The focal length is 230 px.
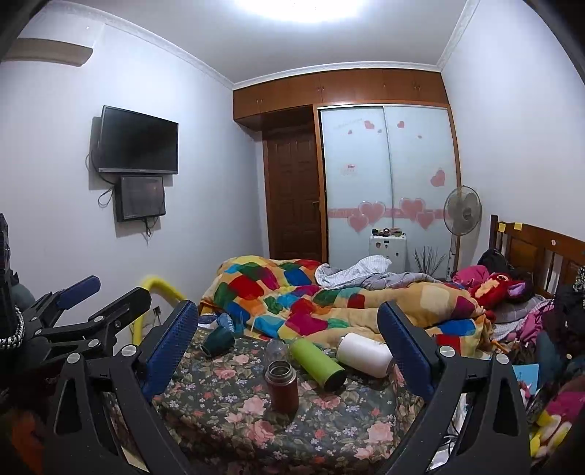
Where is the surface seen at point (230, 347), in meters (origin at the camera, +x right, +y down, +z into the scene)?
(-0.168, 0.326, 0.630)

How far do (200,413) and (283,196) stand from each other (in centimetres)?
300.7

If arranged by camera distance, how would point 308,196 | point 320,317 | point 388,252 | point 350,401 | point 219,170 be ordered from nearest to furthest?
point 350,401 < point 320,317 < point 388,252 < point 219,170 < point 308,196

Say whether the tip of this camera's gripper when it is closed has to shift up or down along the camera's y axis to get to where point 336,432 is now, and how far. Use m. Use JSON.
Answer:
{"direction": "down", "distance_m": 0.338}

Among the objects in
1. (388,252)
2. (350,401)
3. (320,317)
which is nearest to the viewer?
(350,401)

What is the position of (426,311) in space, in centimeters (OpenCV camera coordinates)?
(54.2, 26.9, 71.8)

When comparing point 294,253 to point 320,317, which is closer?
point 320,317

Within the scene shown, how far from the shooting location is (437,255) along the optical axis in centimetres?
200.6

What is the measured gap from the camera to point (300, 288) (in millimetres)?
1204

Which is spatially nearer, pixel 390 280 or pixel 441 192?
pixel 390 280

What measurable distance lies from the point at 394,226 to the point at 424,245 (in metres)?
0.41

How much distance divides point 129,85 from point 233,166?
1.64 meters

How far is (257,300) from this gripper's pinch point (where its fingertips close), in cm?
94.2

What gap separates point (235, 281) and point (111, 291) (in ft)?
2.85

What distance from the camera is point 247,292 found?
1.06 meters

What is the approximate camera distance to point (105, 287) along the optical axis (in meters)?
1.07

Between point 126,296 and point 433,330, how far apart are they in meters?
0.90

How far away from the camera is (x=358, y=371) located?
0.48 metres

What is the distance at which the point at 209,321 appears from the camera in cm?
102.2

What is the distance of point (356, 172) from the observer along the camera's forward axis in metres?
2.24

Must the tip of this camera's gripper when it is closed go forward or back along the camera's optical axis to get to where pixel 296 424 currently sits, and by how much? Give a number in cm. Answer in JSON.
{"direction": "forward", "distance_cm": 22.0}

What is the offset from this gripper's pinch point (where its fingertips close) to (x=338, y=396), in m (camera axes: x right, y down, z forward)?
(0.120, 0.313, 0.284)

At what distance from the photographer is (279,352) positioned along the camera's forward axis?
1.631 feet

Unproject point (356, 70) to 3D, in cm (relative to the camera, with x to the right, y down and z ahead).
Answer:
(80.8, -195.0, 193.3)

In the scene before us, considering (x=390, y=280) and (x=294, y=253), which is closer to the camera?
(x=390, y=280)

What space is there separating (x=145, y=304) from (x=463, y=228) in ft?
6.98

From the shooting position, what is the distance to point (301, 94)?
7.250 feet
